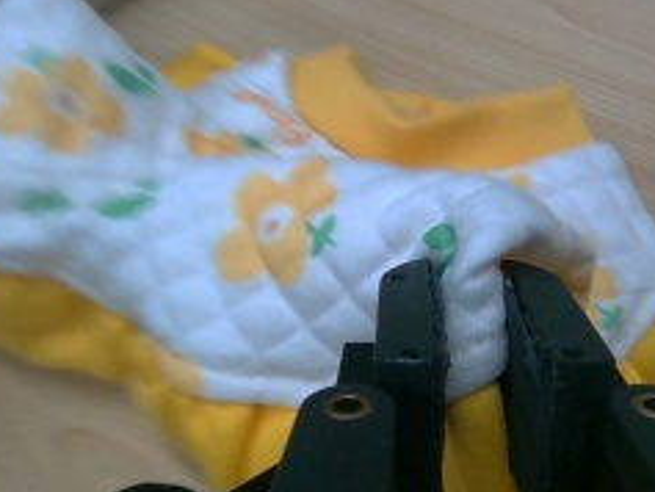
Euclidean pixel column 468, row 211–pixel column 601, row 418 (centimeters) = 4
pixel column 468, row 211 depth (from camera) (centimeters) = 10
distance camera to pixel column 454, row 280 (centimeters) = 10
pixel column 219, row 341 depth (centimeters) = 13
farther item, pixel column 451, row 385 vs pixel column 205, row 485 = pixel column 205, row 485
